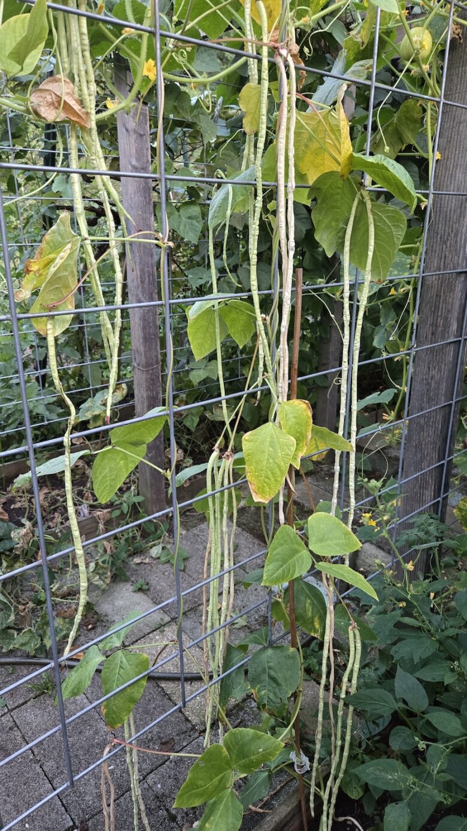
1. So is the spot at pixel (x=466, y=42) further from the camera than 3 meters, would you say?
no
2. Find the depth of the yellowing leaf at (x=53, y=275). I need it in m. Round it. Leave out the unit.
0.8
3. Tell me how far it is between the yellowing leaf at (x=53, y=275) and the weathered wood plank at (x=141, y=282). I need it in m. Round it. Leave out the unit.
1.2
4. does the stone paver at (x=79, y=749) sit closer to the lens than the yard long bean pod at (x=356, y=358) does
no
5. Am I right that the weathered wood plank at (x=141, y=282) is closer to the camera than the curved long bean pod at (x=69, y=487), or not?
no
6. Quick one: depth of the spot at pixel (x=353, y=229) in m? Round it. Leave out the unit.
1.0
